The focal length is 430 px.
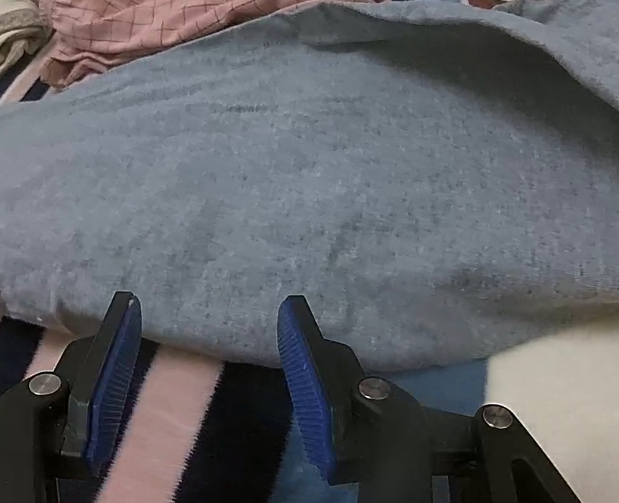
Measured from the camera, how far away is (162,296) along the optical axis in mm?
159

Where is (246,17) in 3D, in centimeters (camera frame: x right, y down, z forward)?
(-3.2, -14.0, 22.9)

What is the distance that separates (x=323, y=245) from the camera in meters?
0.157

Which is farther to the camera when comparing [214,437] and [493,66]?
[493,66]

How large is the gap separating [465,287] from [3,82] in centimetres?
44.9

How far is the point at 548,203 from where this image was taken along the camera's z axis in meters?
0.142

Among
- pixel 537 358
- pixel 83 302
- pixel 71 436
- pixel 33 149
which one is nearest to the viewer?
pixel 71 436

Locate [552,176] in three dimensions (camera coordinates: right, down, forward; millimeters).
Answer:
(98, -25, 148)

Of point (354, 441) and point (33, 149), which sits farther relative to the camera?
point (33, 149)

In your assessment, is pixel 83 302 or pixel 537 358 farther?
pixel 83 302

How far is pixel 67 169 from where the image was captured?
20.4 cm

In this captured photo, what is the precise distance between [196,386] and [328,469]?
9.5 cm

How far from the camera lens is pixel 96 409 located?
0.069 metres

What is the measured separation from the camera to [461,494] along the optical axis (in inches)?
2.86

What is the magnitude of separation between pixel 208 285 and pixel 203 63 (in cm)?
14.7

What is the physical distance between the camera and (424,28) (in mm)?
167

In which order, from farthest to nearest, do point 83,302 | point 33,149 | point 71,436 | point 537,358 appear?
point 33,149 → point 83,302 → point 537,358 → point 71,436

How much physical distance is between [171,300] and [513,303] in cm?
12.6

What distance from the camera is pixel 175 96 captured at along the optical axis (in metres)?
0.223

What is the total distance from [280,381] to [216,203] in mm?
78

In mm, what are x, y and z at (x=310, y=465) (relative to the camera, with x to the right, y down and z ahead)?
(4, 74, 136)

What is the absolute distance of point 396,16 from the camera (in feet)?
0.539

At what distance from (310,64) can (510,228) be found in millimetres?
132
